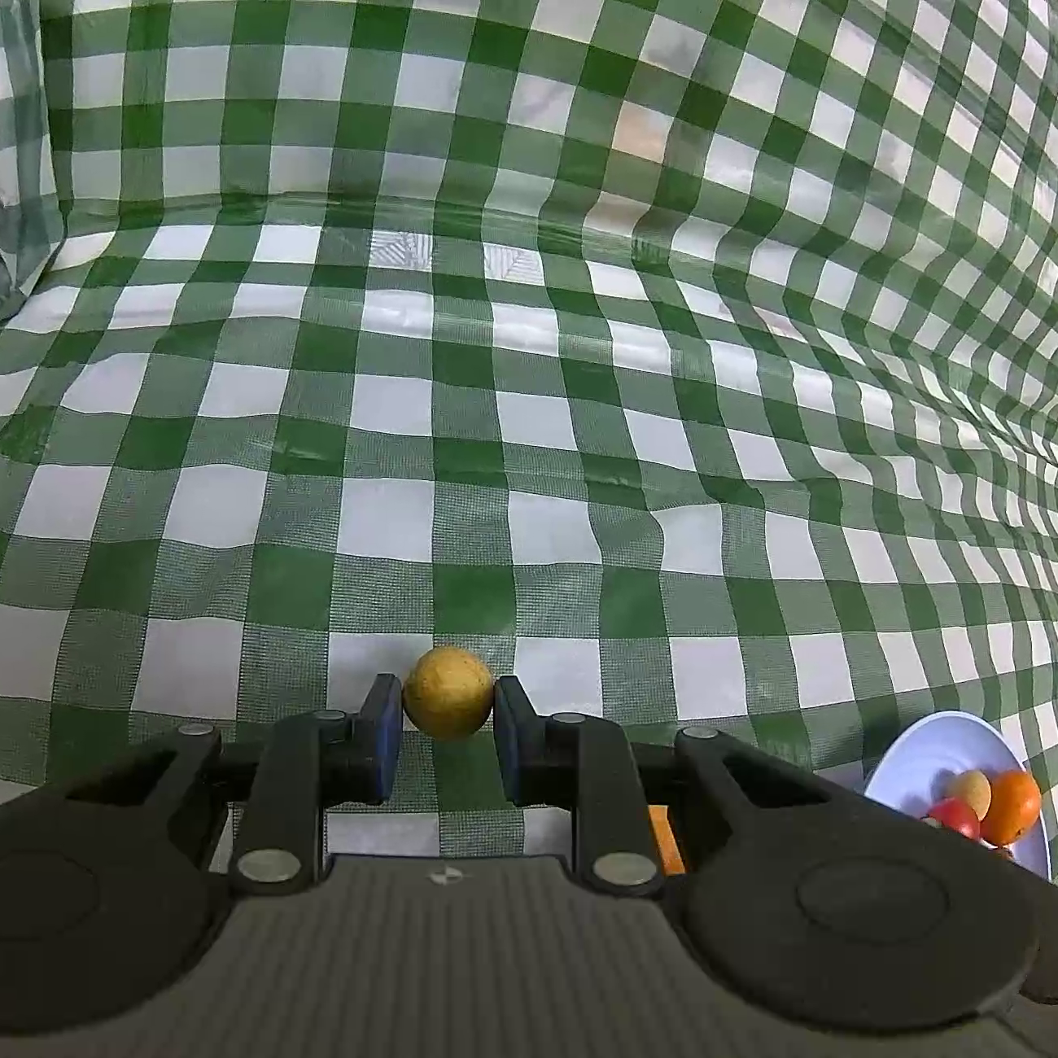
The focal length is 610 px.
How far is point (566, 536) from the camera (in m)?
0.22
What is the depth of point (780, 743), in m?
0.20
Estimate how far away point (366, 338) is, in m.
0.26
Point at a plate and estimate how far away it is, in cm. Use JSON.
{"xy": [939, 747], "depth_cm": 19.4}
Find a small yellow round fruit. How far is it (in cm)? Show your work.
Pixel: (451, 684)
Endpoints: (427, 732), (472, 653)
Span in the image = sqrt((472 - 427)^2 + (732 - 653)^2) = 91 px
Real span ≈ 2.2 cm
Distance from the camera = focal length * real span / span in the image = 610 * 2.2 / 91 = 14.7 cm
